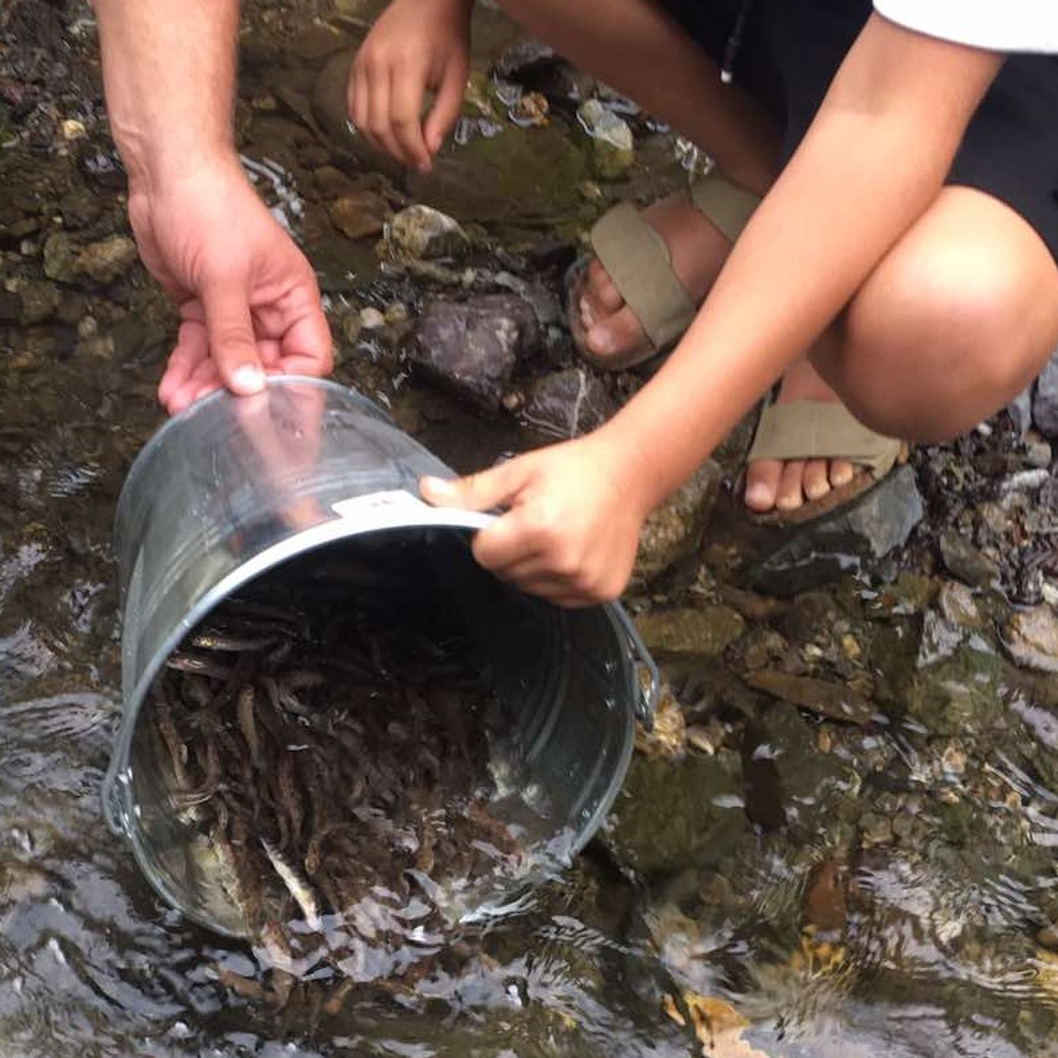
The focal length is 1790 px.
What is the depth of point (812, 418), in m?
1.099
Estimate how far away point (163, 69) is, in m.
0.936
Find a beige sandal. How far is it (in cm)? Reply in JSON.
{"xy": [651, 269], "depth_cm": 114.4}
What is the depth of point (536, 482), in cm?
79.4
